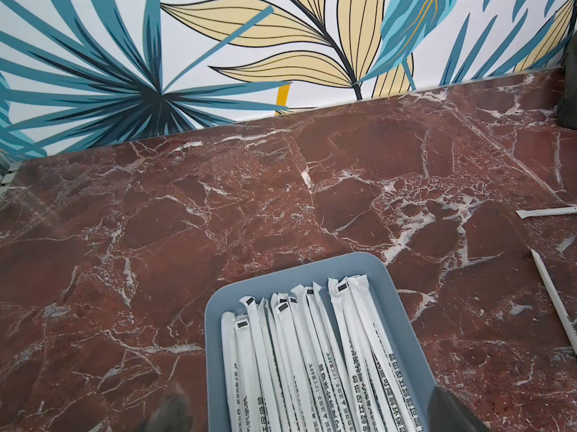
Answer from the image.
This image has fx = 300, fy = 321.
fingertip approach distance the shallow grey-blue plastic tray at (x=354, y=263) (inches): 8.3
the shallow grey-blue plastic tray at (x=354, y=263) lateral side vs the fingertips: right
